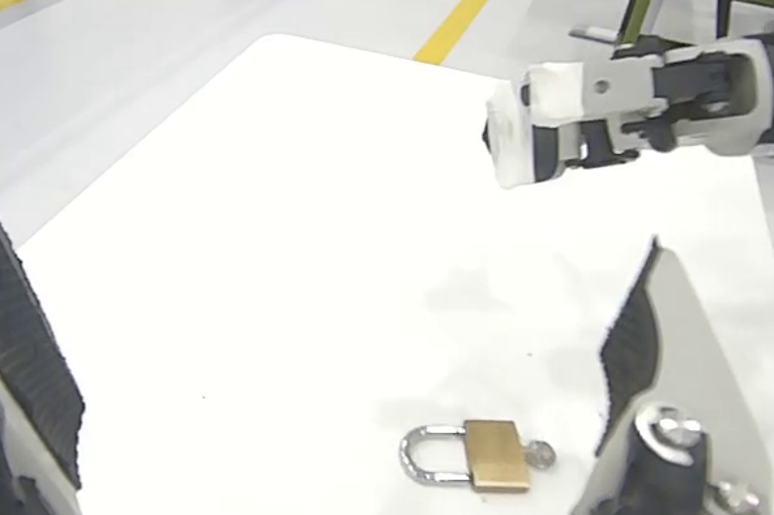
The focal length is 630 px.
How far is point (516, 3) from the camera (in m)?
2.604
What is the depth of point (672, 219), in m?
0.570
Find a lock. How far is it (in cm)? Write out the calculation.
Position in the image: (497, 462)
Edges: (400, 456), (555, 456)
Apparent span = 555 − 400 = 155 px
Real span ≈ 9.8 cm
Distance from the camera = focal length × real span ÷ apparent span = 630 × 9.8 ÷ 155 = 39.8 cm
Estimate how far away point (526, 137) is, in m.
0.285
